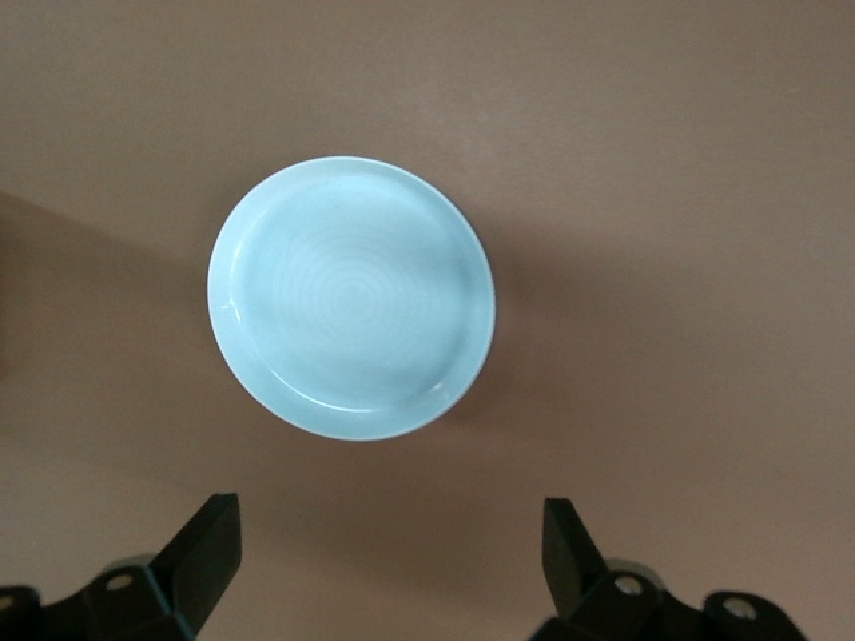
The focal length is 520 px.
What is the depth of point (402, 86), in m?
0.306
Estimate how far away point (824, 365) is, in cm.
32.6
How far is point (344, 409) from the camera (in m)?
0.361
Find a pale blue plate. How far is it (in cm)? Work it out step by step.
Position in the image: (352, 297)
Opposite edges: (209, 298), (493, 298)
Span in pixels = 493 - 209 = 284 px
Real span: about 18.6 cm
Distance from the camera = focal length * real span / span in pixels = 520 * 18.6 / 284 = 34.1 cm
